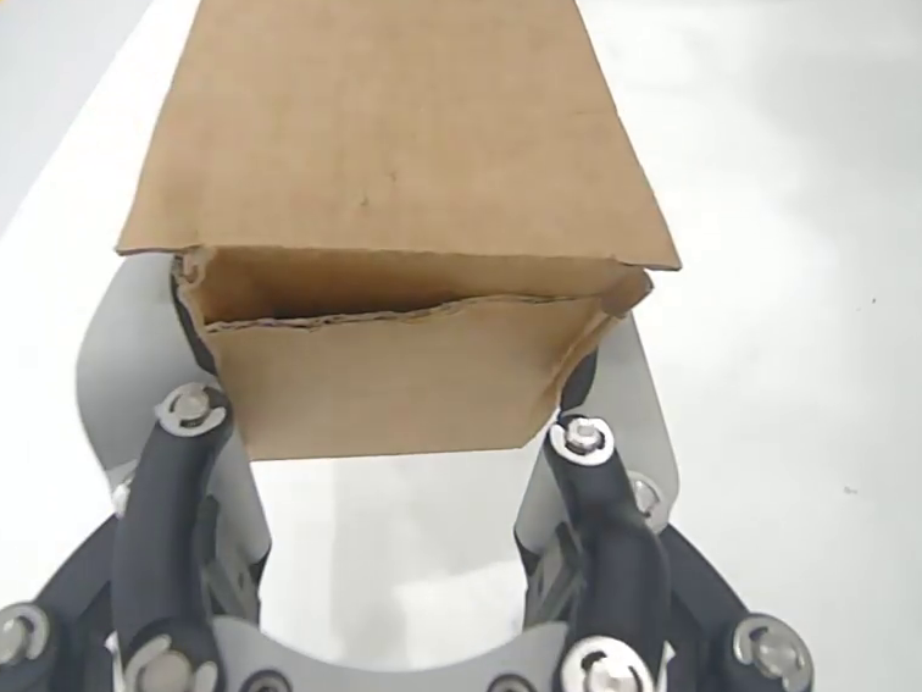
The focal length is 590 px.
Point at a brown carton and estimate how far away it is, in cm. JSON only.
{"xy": [400, 194], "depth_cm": 9.3}
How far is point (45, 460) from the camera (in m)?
0.285
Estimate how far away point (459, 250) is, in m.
0.087
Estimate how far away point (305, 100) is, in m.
0.105
